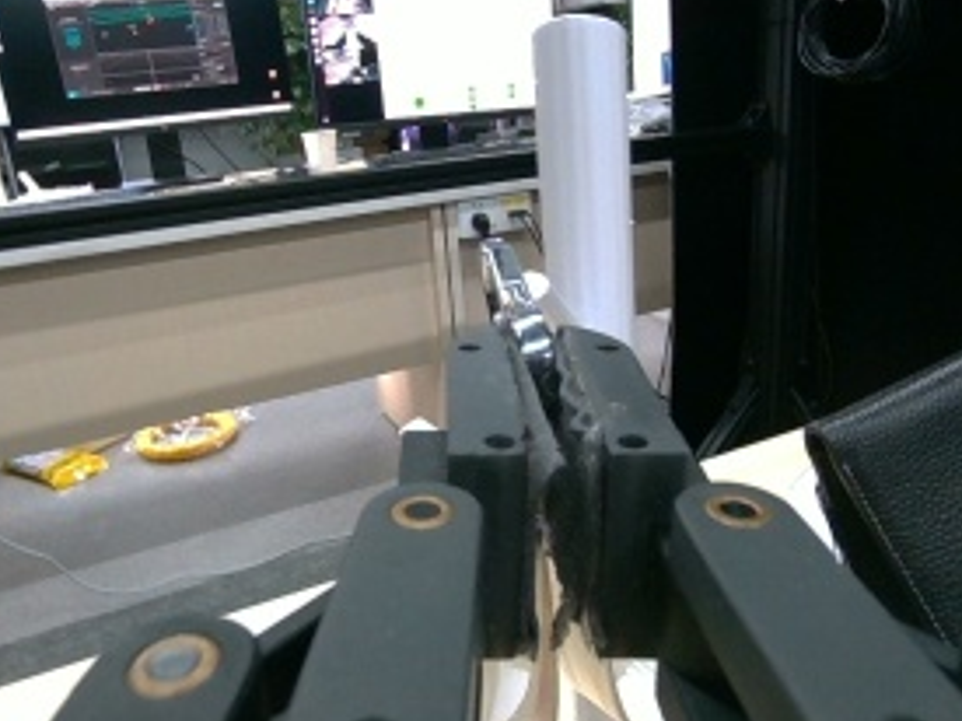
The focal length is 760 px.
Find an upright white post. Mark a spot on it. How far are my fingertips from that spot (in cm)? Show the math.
Where the fingertips would meet: at (537, 386), depth ≈ 11.4 cm
Upright white post: at (585, 162), depth ≈ 17.3 cm
Forward = object depth − fingertip depth = 17.3 − 11.4 = 5.9 cm
Right of the fingertips ≈ 1.6 cm
Down from the fingertips ≈ -4.7 cm
Distance = √(forward² + right² + down²) = √(5.9² + 1.6² + (-4.7)²) = 7.7 cm
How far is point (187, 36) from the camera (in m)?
1.798
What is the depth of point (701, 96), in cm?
158.3
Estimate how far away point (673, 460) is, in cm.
7.8
